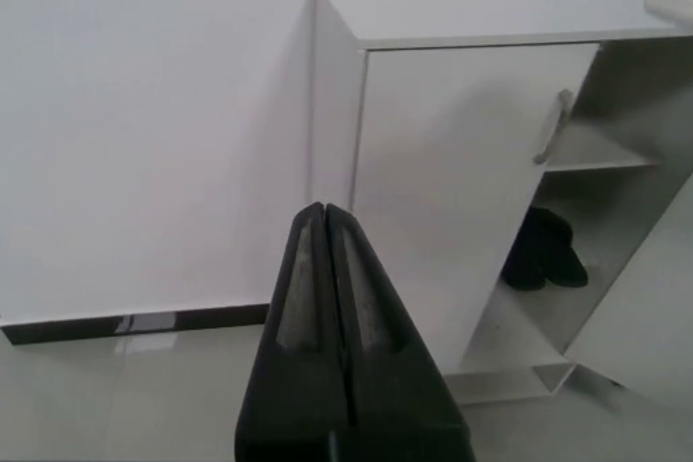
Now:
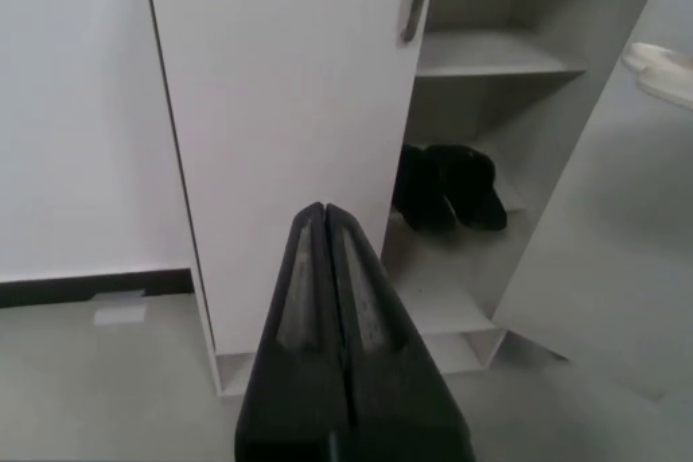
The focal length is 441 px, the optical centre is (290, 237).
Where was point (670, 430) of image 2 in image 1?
out of view
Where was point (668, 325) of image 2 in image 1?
out of view
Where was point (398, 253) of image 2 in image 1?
hidden
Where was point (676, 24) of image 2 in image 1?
out of view
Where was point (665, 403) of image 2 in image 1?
out of view
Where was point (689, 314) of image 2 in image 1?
out of view
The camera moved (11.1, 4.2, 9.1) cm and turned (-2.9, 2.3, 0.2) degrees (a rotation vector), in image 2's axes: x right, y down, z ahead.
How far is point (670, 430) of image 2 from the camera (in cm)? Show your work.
Match in image 1: out of view, so can't triangulate
Depth by eye ≈ 66.2 cm
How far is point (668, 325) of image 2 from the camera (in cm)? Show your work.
Match in image 1: out of view, so can't triangulate
Depth by eye ≈ 49.3 cm
